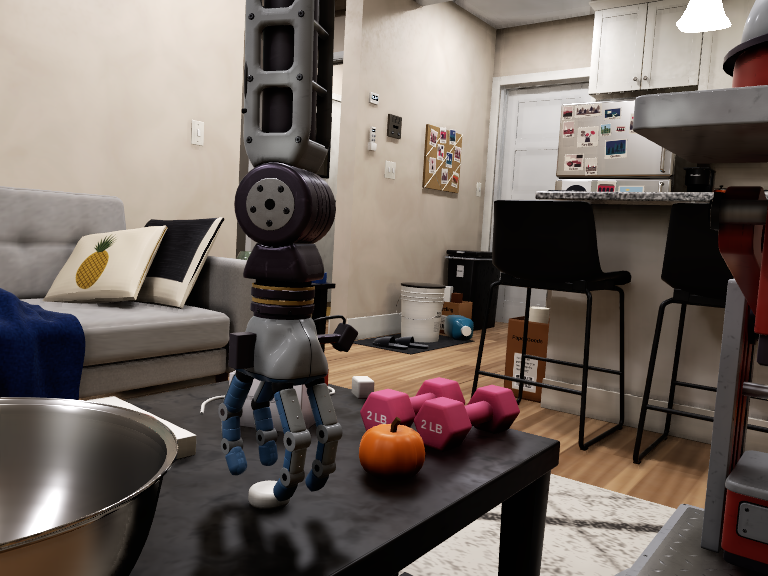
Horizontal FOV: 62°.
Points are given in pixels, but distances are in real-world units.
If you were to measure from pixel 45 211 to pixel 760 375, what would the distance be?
2.682m

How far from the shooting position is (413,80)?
452.3 centimetres

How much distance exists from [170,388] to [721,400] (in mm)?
2328

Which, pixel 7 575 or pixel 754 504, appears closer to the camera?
pixel 7 575

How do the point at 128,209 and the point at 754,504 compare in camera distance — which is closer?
the point at 754,504

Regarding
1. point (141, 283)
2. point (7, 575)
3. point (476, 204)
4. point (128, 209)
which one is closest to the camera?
point (7, 575)

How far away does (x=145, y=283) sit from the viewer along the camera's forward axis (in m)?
2.312

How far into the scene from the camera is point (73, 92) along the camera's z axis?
2.632 meters

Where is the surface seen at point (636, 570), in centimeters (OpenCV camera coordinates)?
(34.4, 38.4, 87.4)

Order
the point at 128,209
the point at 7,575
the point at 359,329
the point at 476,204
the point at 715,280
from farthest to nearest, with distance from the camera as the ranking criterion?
the point at 476,204 > the point at 359,329 > the point at 128,209 > the point at 715,280 > the point at 7,575

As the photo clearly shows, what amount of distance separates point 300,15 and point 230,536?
1.478 feet

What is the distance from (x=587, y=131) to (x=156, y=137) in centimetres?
274.0

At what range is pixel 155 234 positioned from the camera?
235.0 centimetres

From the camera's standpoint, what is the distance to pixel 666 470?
2097mm

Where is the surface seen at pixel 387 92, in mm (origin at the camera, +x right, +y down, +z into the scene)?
(23, -1309, 4299)

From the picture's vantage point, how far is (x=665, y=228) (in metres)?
2.484

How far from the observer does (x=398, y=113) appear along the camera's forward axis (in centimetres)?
442.0

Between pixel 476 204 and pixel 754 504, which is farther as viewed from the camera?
pixel 476 204

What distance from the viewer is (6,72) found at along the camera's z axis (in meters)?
2.424

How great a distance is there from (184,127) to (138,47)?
39.7 centimetres

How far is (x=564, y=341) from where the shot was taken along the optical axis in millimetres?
2741

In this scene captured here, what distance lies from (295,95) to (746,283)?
498mm

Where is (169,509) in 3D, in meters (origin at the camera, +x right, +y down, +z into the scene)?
(-0.199, 0.206, 0.596)
